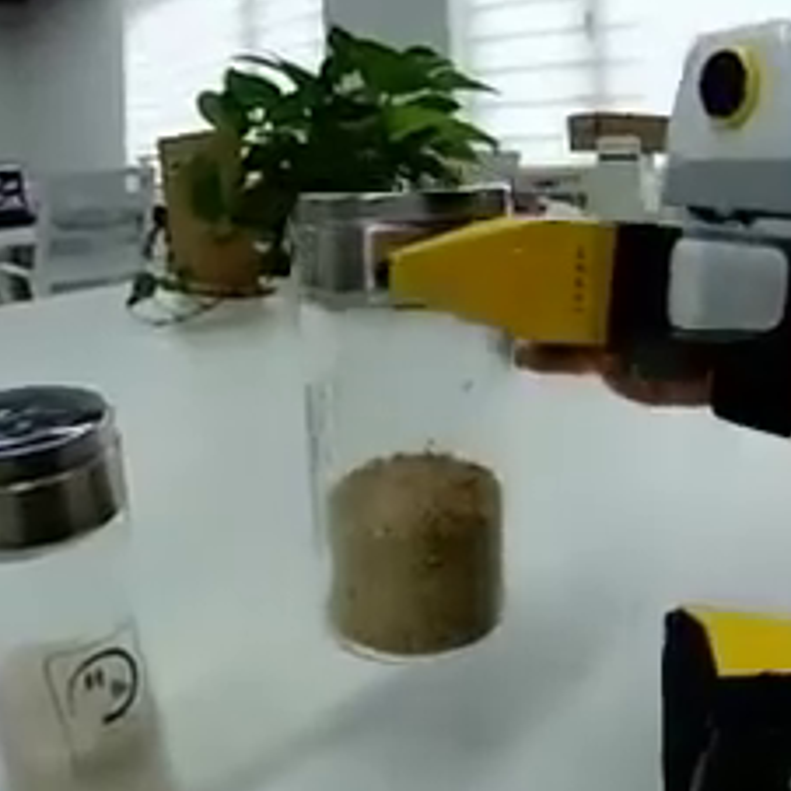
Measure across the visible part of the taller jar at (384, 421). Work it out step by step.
Actual size ~ 4.6 cm
Edge pixels: (309, 421), (495, 421)
Size in pixels = 495 - 309 = 186 px
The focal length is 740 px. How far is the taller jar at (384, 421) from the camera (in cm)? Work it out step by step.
Distance = focal length * actual size / size in pixels = 740 * 4.6 / 186 = 18.3 cm
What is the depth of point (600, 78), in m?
2.287
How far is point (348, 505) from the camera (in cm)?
18.0
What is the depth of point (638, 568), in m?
0.297
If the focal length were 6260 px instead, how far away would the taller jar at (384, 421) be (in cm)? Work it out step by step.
Distance = focal length * actual size / size in pixels = 6260 * 4.6 / 186 = 154.8 cm
